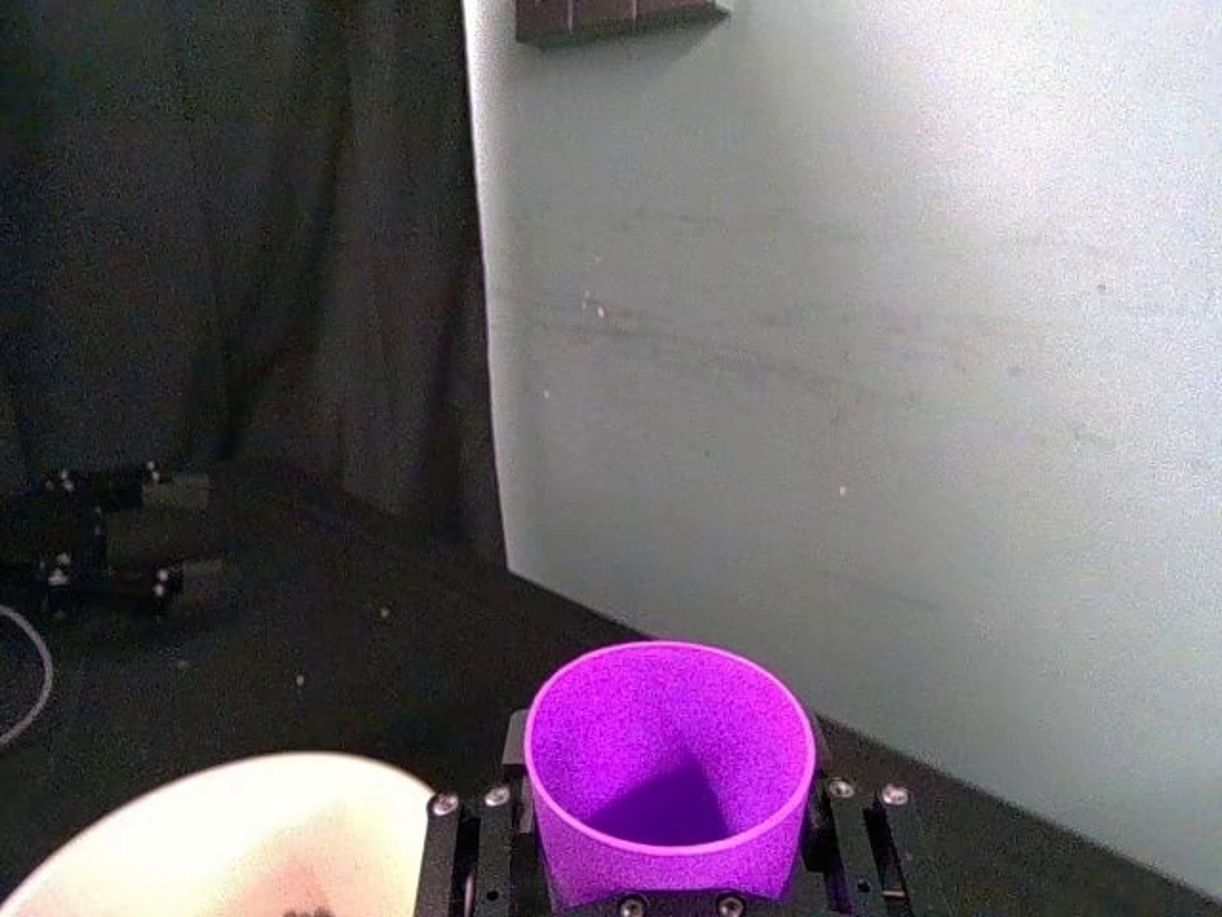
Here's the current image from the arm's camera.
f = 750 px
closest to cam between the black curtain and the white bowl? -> white bowl
